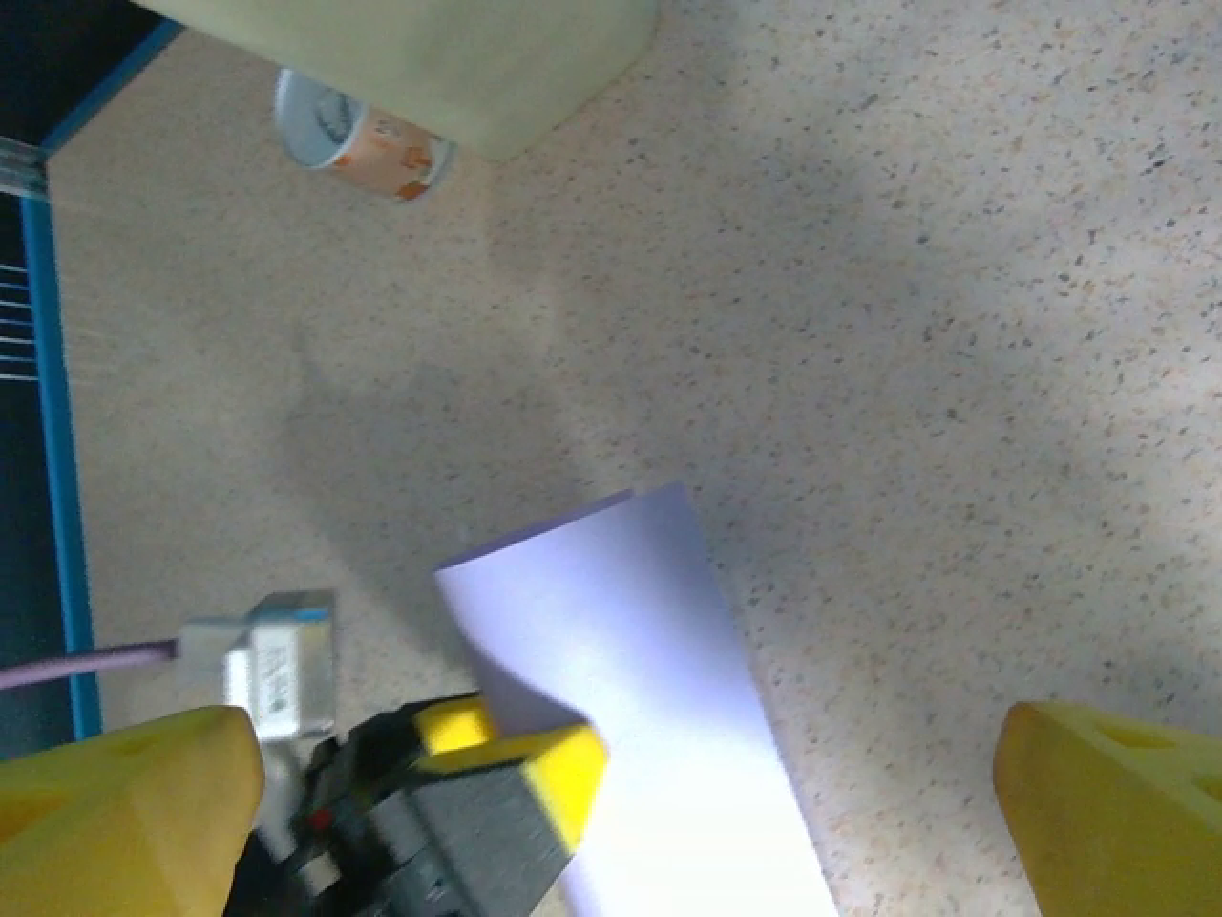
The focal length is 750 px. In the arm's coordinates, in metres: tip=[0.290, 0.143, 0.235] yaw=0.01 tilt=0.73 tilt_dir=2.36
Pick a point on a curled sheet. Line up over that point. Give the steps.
Curled sheet: at (596, 619)
Where the gripper would land: (938, 573)
Offset right in the picture ≈ -0.095 m
Offset up in the picture ≈ -0.012 m
Picture right, in the arm's axes = (cos(yaw), sin(yaw)) = (cos(0.01), sin(0.01)) = (1.000, 0.010)
Picture up, in the arm's axes = (-sin(yaw), cos(yaw)) = (-0.010, 1.000)
Move = offset right × picture right + offset up × picture up = -0.095 × (1.000, 0.010) + (-0.012) × (-0.010, 1.000) = (-0.095, -0.013) m
Goal = tip + move = (0.290, 0.143) + (-0.095, -0.013) = (0.195, 0.130) m
Distance to move = √((-0.095)² + (-0.013)²) = 0.096 m
Lined up already (within 0.02 m)? 0.096 ≥ 0.02, so no
